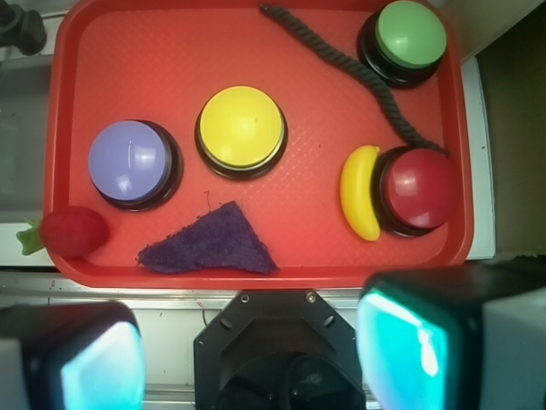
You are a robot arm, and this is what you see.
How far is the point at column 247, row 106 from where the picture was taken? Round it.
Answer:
The point at column 247, row 106 sits about 10 inches away.
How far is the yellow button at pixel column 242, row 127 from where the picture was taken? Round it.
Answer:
The yellow button at pixel column 242, row 127 sits about 10 inches away.
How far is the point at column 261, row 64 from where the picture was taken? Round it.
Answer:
The point at column 261, row 64 sits about 12 inches away.
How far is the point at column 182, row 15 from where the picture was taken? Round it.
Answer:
The point at column 182, row 15 sits about 12 inches away.
